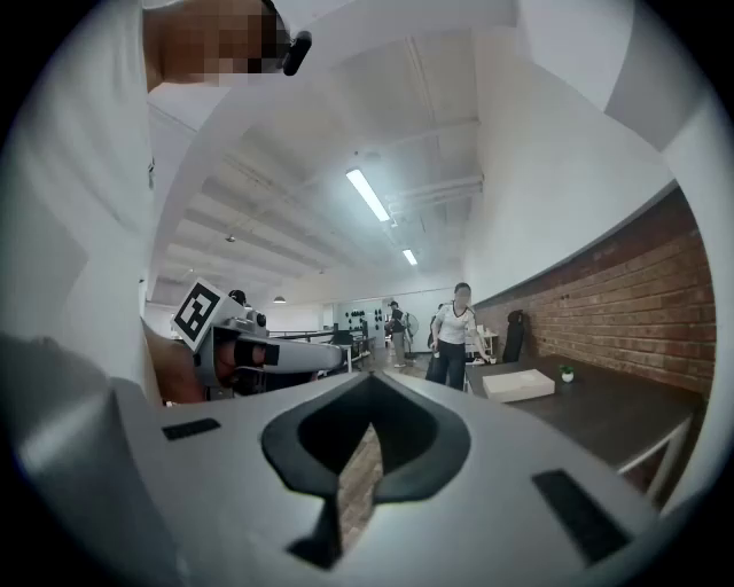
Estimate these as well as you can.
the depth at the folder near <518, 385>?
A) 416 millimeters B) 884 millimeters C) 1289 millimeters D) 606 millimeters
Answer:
D)
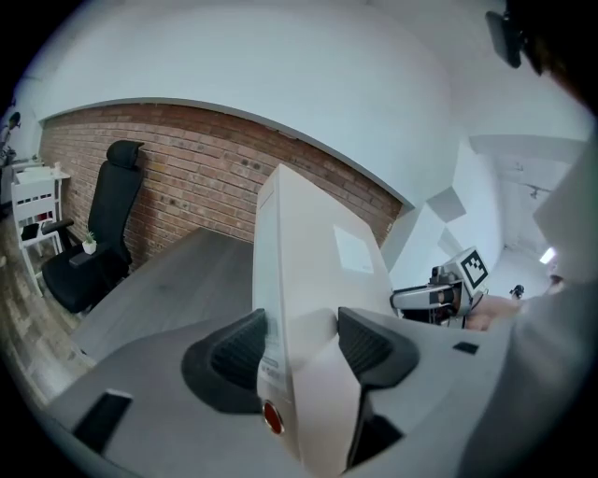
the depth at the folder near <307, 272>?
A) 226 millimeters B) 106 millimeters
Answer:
B)
